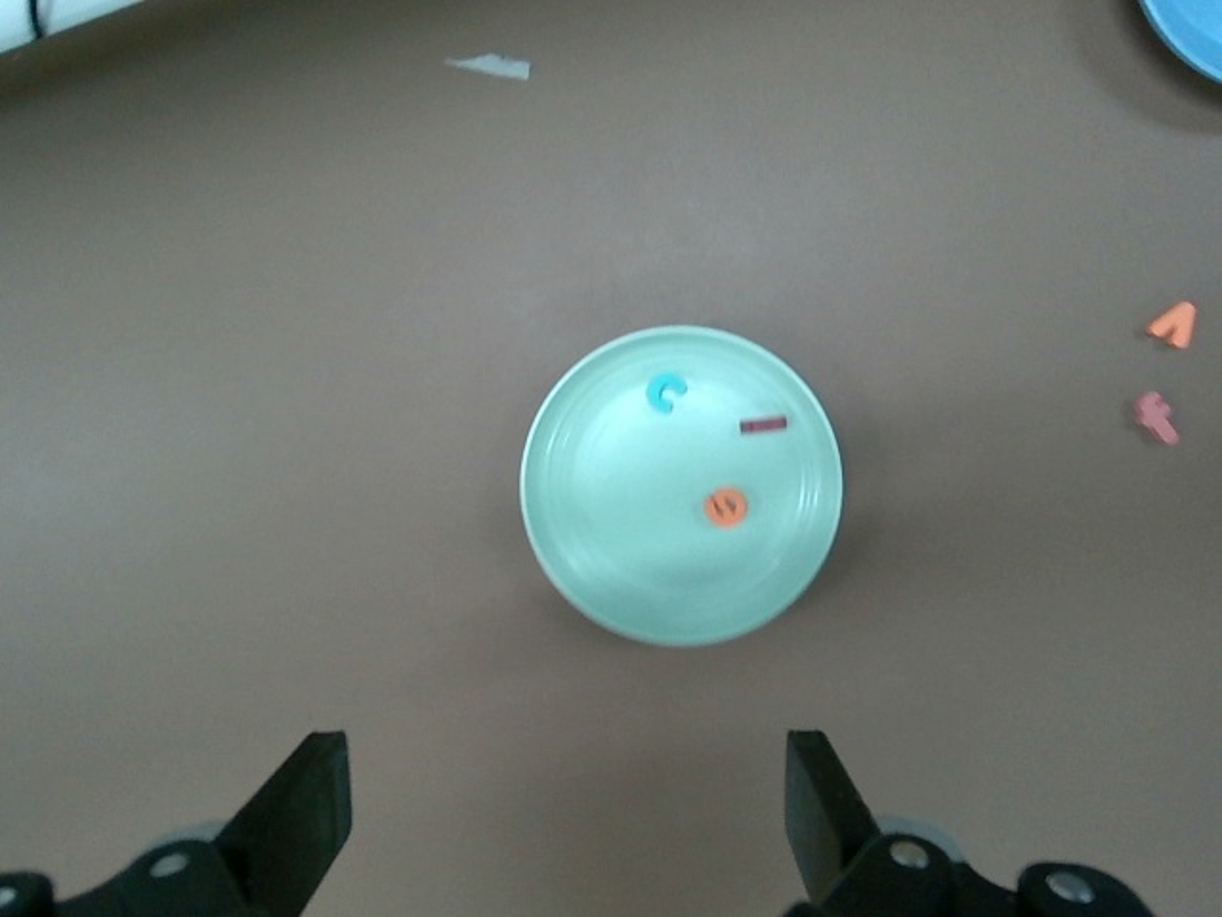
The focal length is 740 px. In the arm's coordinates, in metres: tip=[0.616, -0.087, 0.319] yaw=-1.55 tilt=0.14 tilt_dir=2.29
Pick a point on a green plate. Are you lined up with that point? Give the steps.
Green plate: pixel (575, 537)
Where the gripper would land: (655, 475)
Error right in the picture ~ -0.051 m
Error up in the picture ~ -0.040 m
Picture right, in the arm's axes = (cos(yaw), sin(yaw)) = (cos(-1.55), sin(-1.55)) = (0.021, -1.000)
Picture up, in the arm's axes = (-sin(yaw), cos(yaw)) = (1.000, 0.021)
Move = error right * picture right + error up * picture up = -0.051 * (0.021, -1.000) + (-0.040) * (1.000, 0.021) = (-0.041, 0.050) m
Goal = tip + move = (0.616, -0.087) + (-0.041, 0.050) = (0.575, -0.037) m
Length of the move = sqrt((-0.041)**2 + 0.050**2) = 0.065 m
Lined up (within 0.02 m)? 0.065 >= 0.02, so no
